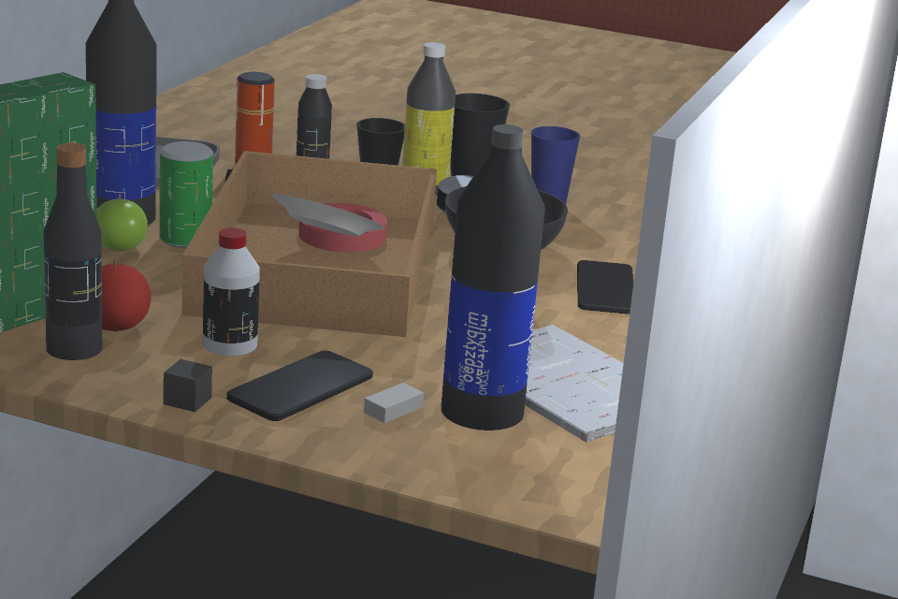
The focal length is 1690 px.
camera depth of the bottle at pixel (231, 297): 1.83 m
the phone at pixel (299, 386) distance from lens: 1.79 m
depth at the cup at pixel (554, 159): 2.31 m
